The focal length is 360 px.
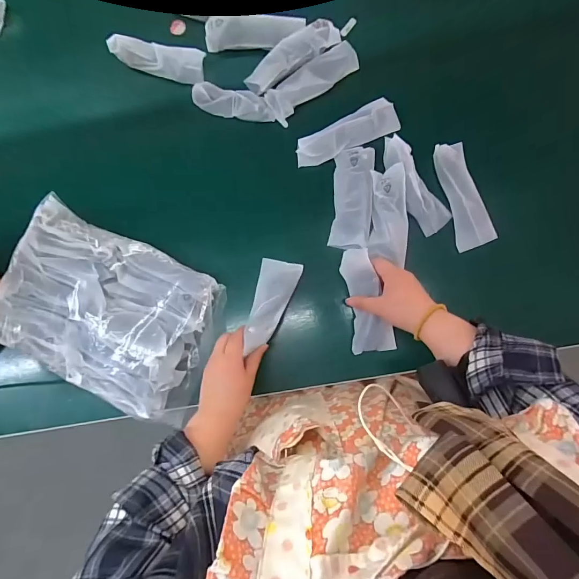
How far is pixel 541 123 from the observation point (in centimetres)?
69.9

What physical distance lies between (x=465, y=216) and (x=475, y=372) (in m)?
0.230

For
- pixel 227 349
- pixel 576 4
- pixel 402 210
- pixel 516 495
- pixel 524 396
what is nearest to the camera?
pixel 516 495

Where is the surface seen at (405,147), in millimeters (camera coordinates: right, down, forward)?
(157, -192, 485)

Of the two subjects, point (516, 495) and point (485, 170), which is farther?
point (485, 170)

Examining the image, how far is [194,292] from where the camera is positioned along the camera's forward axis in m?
0.502

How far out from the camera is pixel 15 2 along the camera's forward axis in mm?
769

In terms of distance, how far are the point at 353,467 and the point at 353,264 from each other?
0.313 m

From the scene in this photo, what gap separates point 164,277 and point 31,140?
0.594 m

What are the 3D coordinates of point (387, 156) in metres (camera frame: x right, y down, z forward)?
(0.138, -0.188, 0.506)

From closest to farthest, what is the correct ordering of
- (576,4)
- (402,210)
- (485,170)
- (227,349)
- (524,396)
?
(524,396)
(227,349)
(402,210)
(576,4)
(485,170)

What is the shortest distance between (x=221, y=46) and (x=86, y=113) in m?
0.537

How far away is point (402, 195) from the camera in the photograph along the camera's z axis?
0.498m

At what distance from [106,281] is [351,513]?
1.471 feet

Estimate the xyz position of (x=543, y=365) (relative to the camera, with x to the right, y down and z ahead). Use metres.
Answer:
(0.238, 0.071, 0.335)

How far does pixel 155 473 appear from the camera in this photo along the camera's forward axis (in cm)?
35.7

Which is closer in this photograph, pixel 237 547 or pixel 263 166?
pixel 237 547

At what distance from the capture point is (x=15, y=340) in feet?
1.616

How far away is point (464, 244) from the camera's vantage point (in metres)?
0.494

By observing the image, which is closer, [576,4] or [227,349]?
[227,349]

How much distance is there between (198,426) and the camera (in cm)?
40.1

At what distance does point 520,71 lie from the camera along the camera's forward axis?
2.339 feet

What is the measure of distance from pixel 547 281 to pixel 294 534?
92.3 centimetres
